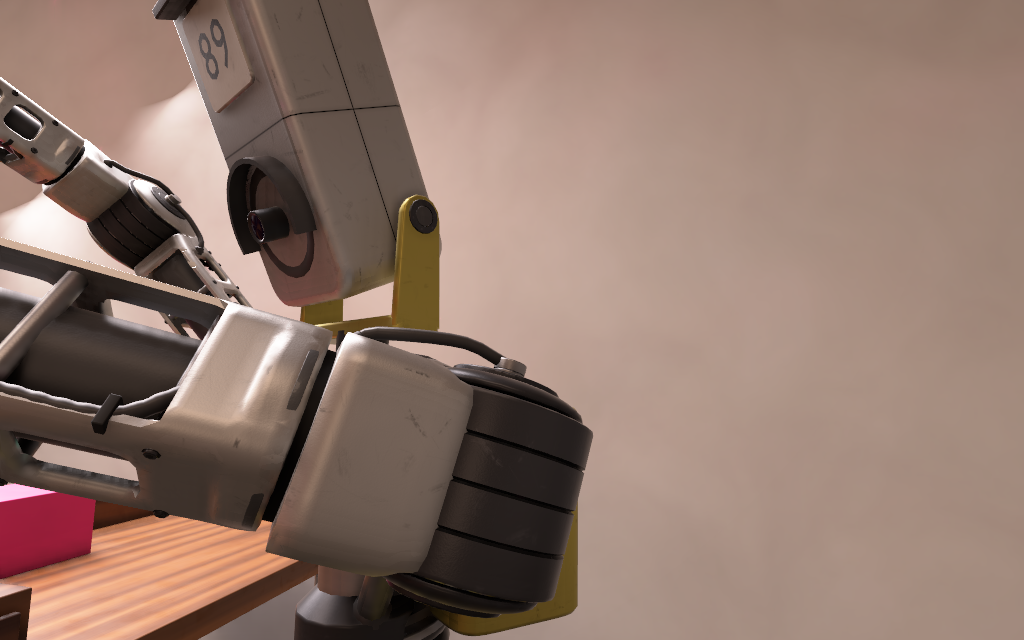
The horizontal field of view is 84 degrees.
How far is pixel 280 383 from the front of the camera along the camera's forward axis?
20.5cm

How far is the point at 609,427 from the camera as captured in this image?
1.36m

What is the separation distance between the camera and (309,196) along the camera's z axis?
15.17 inches

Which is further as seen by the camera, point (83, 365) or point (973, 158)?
point (973, 158)

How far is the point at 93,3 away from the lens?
1.94 m

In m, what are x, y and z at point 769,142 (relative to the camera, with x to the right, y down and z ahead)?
(0.610, -0.420, 1.351)

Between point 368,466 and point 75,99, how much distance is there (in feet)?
7.68

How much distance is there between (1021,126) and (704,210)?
26.33 inches

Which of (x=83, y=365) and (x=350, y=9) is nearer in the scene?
(x=83, y=365)

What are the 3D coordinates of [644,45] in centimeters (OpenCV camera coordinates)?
(33.7, -69.9, 145.2)

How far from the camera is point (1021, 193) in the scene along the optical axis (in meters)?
1.21

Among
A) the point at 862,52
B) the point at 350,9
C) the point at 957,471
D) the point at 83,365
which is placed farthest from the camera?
the point at 862,52

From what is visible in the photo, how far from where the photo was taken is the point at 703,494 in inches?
51.00

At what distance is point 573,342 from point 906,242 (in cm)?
76.7

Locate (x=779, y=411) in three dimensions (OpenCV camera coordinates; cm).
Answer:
(59.9, 20.5, 127.8)

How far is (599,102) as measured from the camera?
146.3 centimetres

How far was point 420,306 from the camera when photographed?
41.5 cm

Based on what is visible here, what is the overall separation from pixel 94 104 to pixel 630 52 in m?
1.73

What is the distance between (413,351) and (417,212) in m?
1.12

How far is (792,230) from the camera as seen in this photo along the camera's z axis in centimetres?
131.6

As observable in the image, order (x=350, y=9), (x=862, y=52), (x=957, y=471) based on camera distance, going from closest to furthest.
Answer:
(x=350, y=9) → (x=957, y=471) → (x=862, y=52)

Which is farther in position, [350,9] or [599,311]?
[599,311]

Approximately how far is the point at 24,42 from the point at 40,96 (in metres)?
0.23
